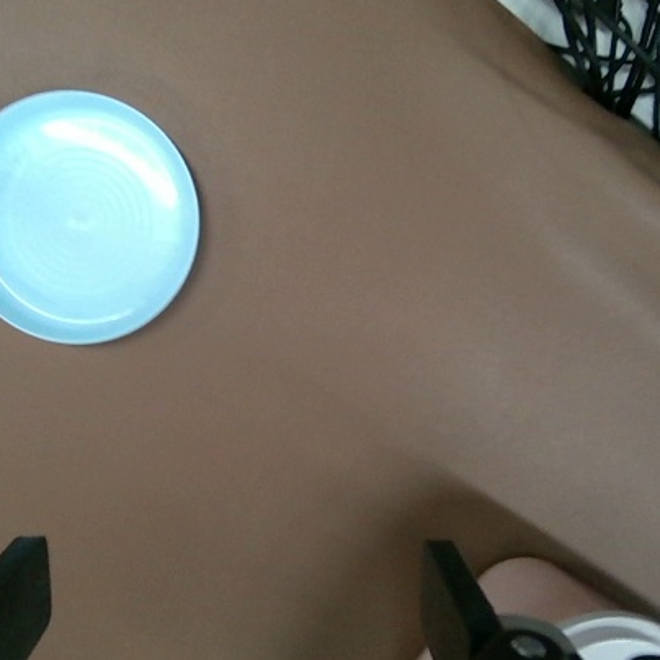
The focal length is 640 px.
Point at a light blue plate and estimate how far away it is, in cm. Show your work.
Location: (75, 218)
Opposite edges: (73, 92), (73, 343)
Size in pixels = 343 − 92 = 251 px
True size ≈ 18.6 cm
Distance from the camera = focal length × true size ÷ size in pixels = 640 × 18.6 ÷ 251 = 47.4 cm
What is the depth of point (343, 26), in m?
0.476
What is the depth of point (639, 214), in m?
0.499
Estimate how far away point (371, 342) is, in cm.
50.4
